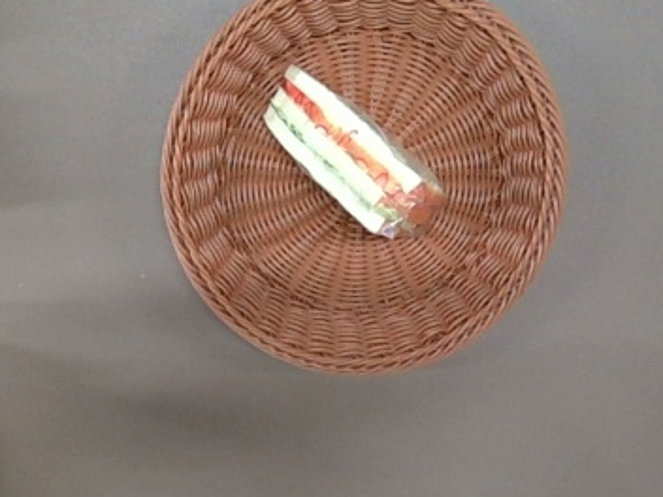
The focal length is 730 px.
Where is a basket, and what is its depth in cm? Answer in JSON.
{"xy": [251, 240], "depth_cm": 58.9}
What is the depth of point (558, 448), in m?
0.649
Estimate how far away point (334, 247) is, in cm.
59.0
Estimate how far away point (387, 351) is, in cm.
57.9
